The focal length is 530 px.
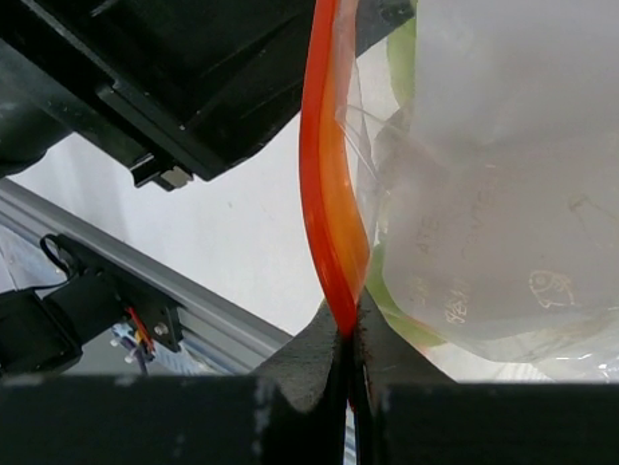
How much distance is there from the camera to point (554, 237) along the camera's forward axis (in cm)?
21.9

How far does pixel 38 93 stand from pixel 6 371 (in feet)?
1.331

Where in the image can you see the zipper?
[326, 138]

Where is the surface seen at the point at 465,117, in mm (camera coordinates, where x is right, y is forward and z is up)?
(67, 214, 49)

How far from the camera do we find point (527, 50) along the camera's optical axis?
0.197 metres

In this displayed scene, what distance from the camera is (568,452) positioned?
1.16 inches

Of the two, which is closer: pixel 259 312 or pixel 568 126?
pixel 568 126

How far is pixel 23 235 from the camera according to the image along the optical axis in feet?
2.181

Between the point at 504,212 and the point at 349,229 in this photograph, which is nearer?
the point at 349,229

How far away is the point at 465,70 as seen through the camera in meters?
0.206

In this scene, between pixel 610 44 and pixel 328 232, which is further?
pixel 610 44

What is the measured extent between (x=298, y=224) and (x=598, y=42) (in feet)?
0.692

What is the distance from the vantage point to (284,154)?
1.056 feet

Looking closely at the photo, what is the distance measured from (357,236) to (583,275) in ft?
0.455

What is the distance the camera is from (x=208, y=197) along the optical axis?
1.303 feet

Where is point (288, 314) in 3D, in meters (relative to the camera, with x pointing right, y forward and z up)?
(-0.014, 0.406, -0.063)

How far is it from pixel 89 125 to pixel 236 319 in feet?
0.994

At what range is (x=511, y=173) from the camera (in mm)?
219

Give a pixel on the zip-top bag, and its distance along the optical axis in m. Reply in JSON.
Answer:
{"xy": [560, 113], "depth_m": 0.202}
